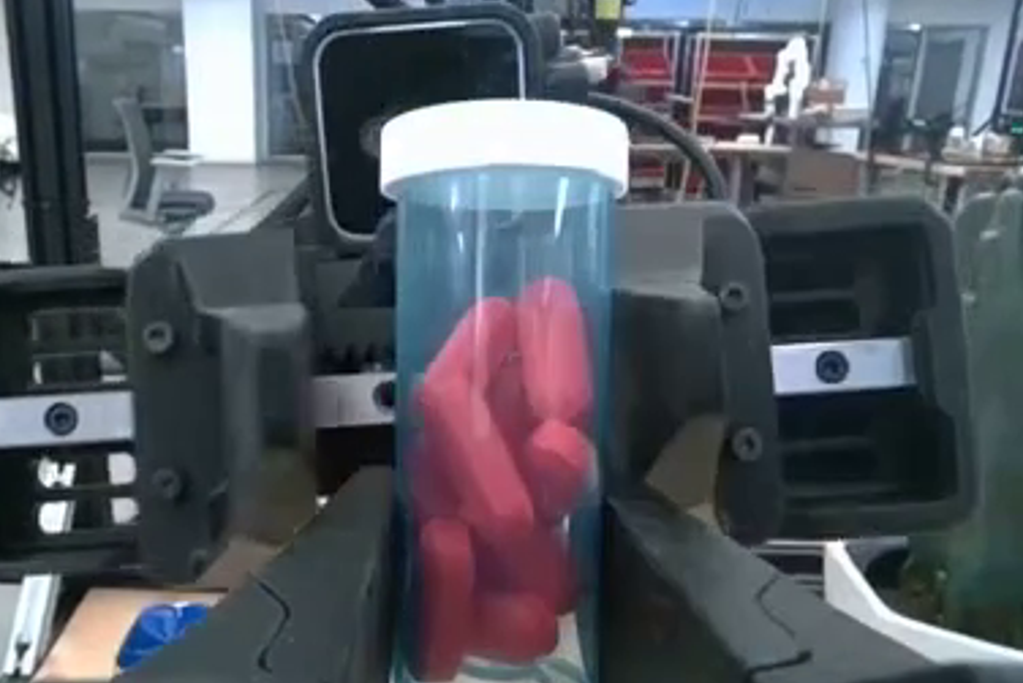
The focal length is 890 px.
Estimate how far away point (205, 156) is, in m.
4.552
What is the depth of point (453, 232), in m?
0.094
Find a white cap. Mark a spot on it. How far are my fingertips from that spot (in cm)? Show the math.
Where the fingertips would meet: pixel (478, 510), depth: about 10.9 cm
White cap: pixel (463, 134), depth: about 9.2 cm
Forward = object depth - fingertip depth = 9.2 - 10.9 = -1.7 cm
Right of the fingertips: about -0.3 cm
Down from the fingertips: about -4.2 cm
Distance = sqrt(forward^2 + right^2 + down^2) = sqrt((-1.7)^2 + (-0.3)^2 + (-4.2)^2) = 4.5 cm
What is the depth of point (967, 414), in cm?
16.0
